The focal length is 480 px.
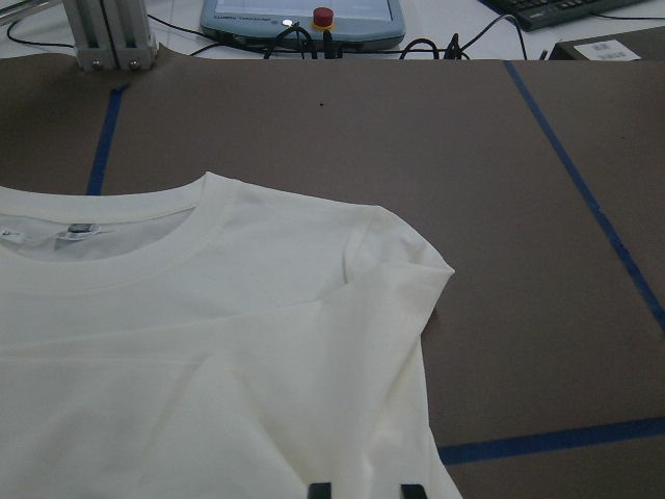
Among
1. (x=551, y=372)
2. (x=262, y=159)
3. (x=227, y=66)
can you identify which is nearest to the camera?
(x=551, y=372)

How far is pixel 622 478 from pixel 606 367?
69 millimetres

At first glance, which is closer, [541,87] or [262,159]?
[262,159]

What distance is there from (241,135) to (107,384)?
0.232m

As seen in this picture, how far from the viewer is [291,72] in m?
0.484

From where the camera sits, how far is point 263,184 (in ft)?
1.258

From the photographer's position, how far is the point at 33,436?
25.1 cm

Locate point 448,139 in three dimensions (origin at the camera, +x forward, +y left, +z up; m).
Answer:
(0.441, -0.105, 0.102)

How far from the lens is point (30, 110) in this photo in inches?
16.24

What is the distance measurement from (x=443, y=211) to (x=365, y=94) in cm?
16.2

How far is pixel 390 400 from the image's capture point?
11.06 inches

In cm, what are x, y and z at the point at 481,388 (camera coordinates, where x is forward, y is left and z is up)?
(29.3, -9.0, -8.2)

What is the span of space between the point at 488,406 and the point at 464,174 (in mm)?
204

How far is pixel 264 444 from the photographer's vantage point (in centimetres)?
26.0

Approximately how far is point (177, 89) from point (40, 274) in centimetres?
22.0

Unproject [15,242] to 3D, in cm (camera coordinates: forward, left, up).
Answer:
(32.5, 21.4, 0.6)

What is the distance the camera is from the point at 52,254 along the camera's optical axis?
1.058ft

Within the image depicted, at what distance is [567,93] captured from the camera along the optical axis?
1.666ft

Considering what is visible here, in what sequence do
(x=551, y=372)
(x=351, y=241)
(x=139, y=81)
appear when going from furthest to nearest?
(x=139, y=81) > (x=351, y=241) > (x=551, y=372)

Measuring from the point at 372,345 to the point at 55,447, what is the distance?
179 millimetres

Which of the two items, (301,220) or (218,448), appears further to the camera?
(301,220)

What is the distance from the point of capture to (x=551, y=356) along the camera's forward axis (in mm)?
311

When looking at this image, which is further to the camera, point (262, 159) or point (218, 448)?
point (262, 159)
